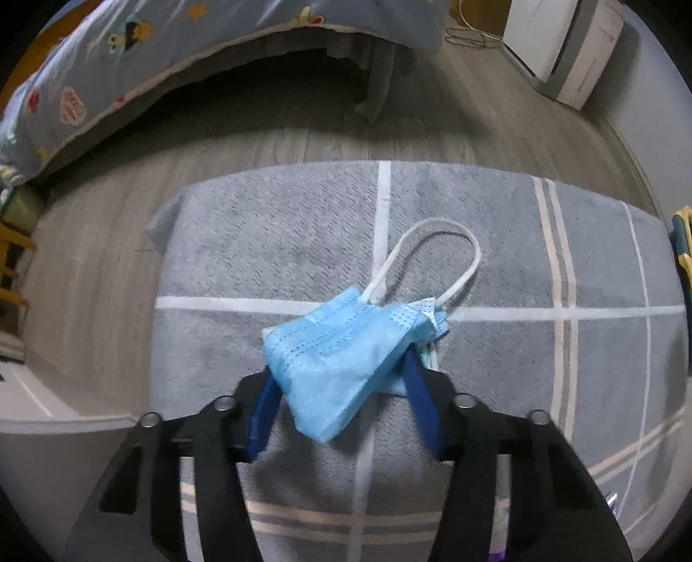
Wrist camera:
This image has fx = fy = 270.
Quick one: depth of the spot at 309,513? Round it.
Roughly 10 centimeters.
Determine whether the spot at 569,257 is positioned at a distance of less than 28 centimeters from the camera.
yes
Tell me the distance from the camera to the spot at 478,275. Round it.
14 centimeters, roughly.
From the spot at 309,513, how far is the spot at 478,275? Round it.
I get 16 centimeters.
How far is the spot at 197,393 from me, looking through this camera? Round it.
Looks like 12 centimeters.
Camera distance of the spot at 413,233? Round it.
It's about 14 centimeters away.
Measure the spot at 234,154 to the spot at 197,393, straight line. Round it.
50 centimeters or so.
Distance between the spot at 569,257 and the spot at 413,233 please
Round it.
Looks like 12 centimeters.
